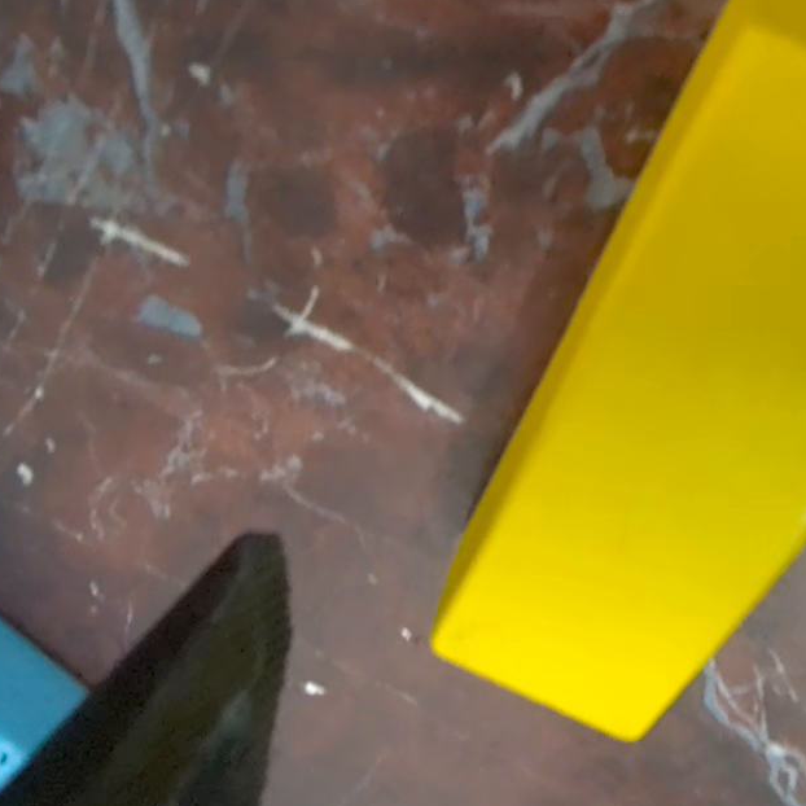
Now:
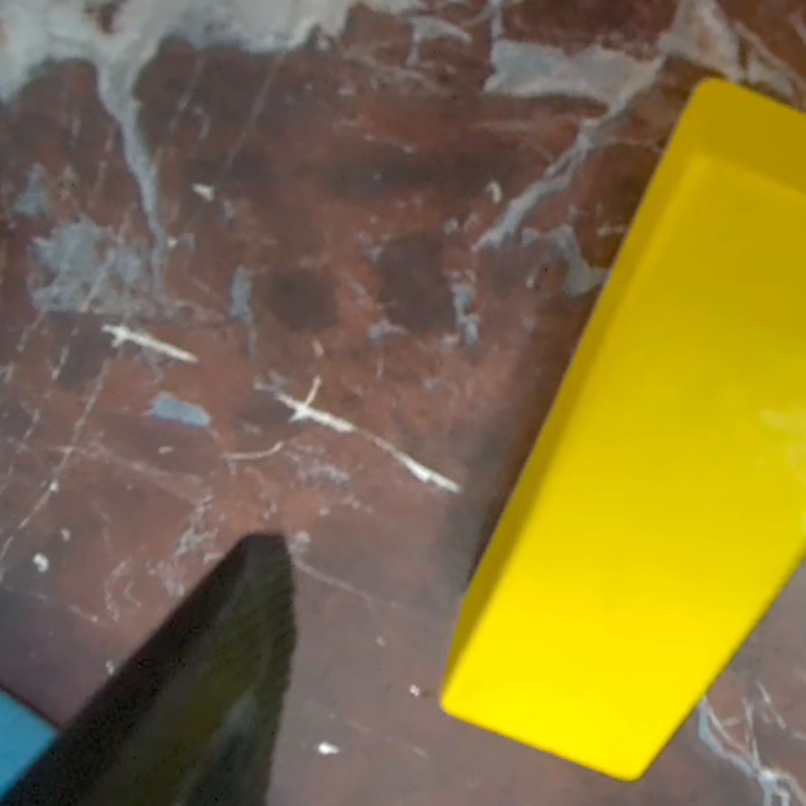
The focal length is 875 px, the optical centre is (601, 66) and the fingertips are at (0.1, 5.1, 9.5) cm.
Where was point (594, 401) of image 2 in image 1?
[609, 330]
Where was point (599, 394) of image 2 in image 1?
[615, 323]
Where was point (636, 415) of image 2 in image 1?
[655, 349]
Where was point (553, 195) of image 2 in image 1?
[579, 92]
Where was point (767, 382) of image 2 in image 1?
[804, 317]
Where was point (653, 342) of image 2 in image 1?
[679, 267]
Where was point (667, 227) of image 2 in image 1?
[703, 132]
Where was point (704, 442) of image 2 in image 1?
[732, 376]
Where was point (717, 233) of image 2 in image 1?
[760, 141]
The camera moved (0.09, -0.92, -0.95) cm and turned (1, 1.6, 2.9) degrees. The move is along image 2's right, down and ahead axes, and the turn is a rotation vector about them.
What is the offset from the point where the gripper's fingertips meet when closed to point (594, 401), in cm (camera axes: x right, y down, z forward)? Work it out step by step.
Same point in image 1: (609, 330)
Lens distortion: small, but non-square pixels can throw off triangulation
Depth by eye ≈ 8.9 cm
Right of the camera ≈ -0.1 cm
Down from the camera ≈ 3.2 cm
Offset = (right, down, depth) - fingertips = (-0.1, 3.2, 8.9) - (0.1, 5.1, 9.5) = (-0.2, -1.9, -0.6) cm
Between the fingers? no
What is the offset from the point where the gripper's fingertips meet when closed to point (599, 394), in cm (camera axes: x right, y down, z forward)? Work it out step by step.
Same point in image 1: (615, 323)
Lens distortion: small, but non-square pixels can throw off triangulation
Depth by eye ≈ 8.9 cm
Right of the camera ≈ 0.0 cm
Down from the camera ≈ 3.1 cm
Offset = (right, down, depth) - fingertips = (0.0, 3.1, 8.9) - (0.1, 5.1, 9.5) = (-0.1, -2.0, -0.6) cm
Between the fingers? no
